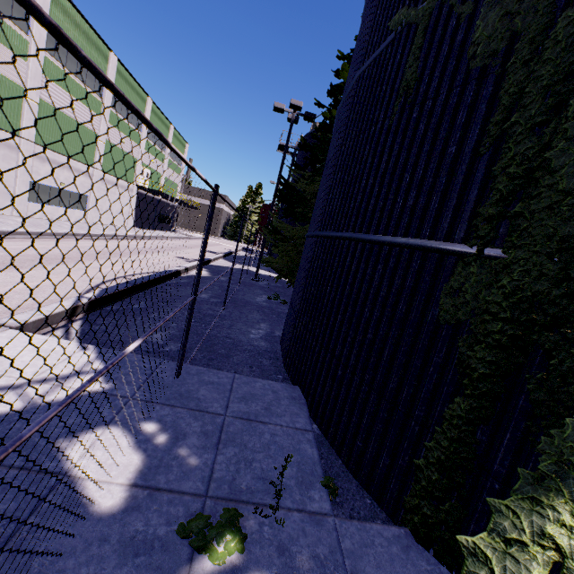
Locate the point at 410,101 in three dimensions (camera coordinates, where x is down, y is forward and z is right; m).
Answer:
(-2.41, 3.73, 1.60)

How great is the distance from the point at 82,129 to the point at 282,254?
22.0m

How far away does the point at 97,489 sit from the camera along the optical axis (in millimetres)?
2488

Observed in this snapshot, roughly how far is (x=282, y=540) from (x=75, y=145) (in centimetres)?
3061

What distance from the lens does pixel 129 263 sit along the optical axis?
45.8ft

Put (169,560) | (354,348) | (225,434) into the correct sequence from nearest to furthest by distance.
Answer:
(169,560)
(225,434)
(354,348)

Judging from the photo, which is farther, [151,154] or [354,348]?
[151,154]

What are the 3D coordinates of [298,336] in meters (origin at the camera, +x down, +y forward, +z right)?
(1.00, 5.79, 0.23)

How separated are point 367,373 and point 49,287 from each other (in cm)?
873

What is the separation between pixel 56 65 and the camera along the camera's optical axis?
2005cm

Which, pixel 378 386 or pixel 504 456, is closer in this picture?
pixel 504 456

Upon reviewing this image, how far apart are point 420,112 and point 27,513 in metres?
5.49

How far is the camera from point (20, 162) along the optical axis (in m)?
18.8

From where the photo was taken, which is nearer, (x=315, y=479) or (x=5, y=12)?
(x=315, y=479)

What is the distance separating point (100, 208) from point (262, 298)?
25344mm

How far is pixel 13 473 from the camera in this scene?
96.1 inches

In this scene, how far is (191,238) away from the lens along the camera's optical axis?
1761 inches

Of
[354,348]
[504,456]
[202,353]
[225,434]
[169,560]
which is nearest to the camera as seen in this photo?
[169,560]

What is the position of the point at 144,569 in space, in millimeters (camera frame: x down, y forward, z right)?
(1985, 2020, -1000)

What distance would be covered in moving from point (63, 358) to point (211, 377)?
85.9 inches

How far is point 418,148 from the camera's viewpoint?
350cm

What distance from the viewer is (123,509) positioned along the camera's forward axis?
2.37 metres

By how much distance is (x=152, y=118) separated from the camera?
35312 mm
